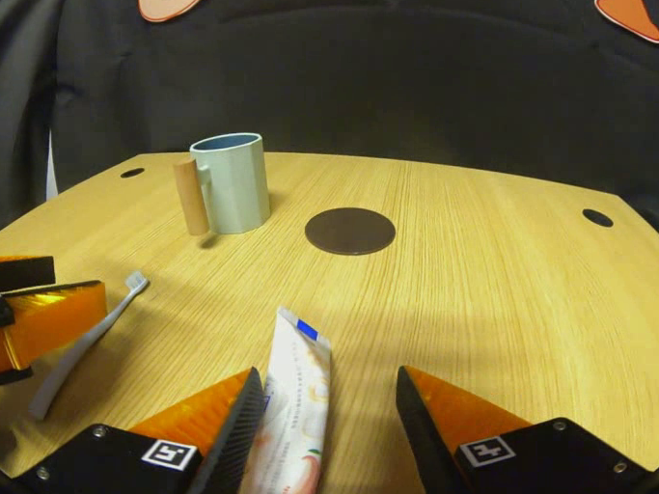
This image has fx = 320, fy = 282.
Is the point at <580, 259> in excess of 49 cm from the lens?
no
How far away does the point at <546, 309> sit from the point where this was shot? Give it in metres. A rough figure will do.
approximately 0.20 m
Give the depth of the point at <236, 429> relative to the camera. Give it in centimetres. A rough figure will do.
approximately 9 cm
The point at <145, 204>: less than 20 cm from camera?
no
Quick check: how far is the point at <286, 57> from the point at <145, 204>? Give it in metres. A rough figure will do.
approximately 0.35 m
